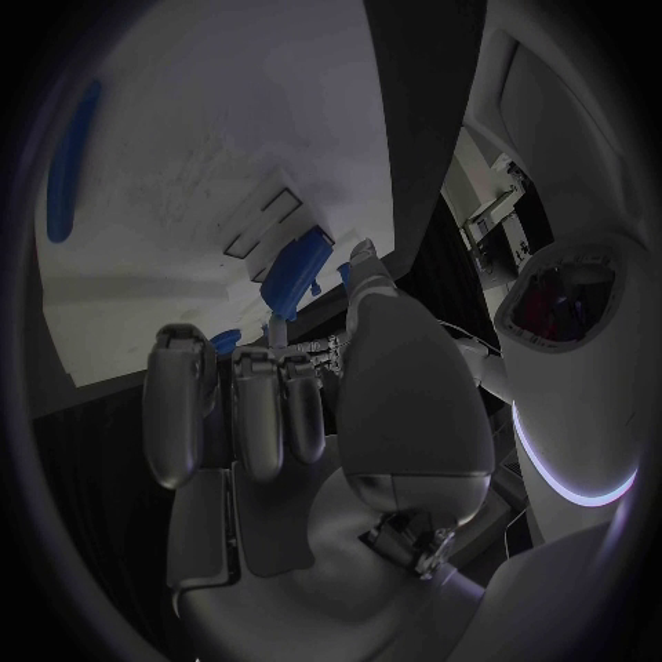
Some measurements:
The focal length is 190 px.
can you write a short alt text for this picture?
a dim fisheye view of a grey robot hand reaching toward a white table with blue objects on it.
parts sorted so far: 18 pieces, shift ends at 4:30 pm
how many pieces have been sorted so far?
18 pieces have been sorted so far.
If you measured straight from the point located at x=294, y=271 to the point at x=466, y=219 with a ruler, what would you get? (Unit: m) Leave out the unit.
1.470
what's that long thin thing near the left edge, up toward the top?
a long blue object with rounded ends
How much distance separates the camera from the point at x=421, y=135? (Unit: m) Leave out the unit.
0.102
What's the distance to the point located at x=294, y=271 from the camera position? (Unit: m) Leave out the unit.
0.135
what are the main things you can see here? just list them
robot hand, white tabletop, blue objects, robot body
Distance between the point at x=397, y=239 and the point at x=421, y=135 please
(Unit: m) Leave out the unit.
0.191
